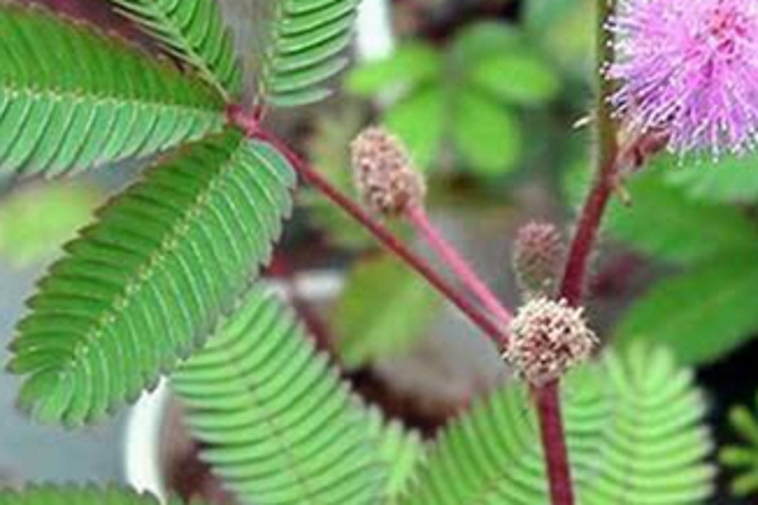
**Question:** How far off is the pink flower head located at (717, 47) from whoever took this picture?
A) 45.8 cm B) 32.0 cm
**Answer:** B) 32.0 cm

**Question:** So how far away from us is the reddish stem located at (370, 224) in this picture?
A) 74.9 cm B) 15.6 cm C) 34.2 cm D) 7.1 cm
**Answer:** C) 34.2 cm

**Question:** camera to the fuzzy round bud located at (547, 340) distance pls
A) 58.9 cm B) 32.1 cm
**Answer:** B) 32.1 cm

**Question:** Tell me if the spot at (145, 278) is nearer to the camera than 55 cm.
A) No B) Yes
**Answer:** B) Yes

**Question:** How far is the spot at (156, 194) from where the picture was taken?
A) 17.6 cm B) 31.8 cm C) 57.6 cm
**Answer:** B) 31.8 cm

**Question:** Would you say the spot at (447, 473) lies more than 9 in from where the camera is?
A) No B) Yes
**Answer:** B) Yes

